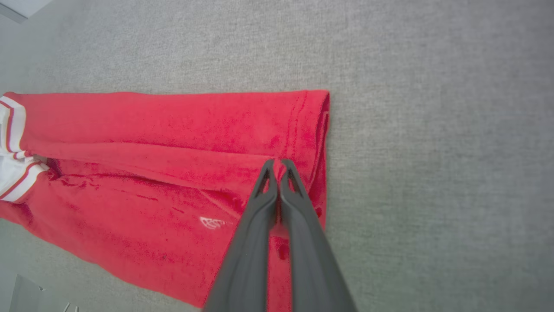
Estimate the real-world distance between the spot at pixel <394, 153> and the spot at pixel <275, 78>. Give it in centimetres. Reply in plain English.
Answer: The Euclidean distance from the spot at pixel <394, 153> to the spot at pixel <275, 78> measures 9.3 centimetres.
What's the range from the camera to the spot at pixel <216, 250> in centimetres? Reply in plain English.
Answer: In this image, the depth of the spot at pixel <216, 250> is roughly 14.1 centimetres.
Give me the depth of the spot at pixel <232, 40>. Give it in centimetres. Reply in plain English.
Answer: The spot at pixel <232, 40> appears at a camera distance of 17.2 centimetres.
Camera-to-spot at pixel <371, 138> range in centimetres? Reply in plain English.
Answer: Looking through the camera, the spot at pixel <371, 138> is about 12.7 centimetres away.
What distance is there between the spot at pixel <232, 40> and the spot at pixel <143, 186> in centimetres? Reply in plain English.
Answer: The vector from the spot at pixel <232, 40> to the spot at pixel <143, 186> has a length of 13.9 centimetres.
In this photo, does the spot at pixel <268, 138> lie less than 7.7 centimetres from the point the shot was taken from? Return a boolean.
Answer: false
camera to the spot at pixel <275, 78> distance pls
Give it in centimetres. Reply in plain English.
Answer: Measured from the camera, the spot at pixel <275, 78> is 15.2 centimetres away.
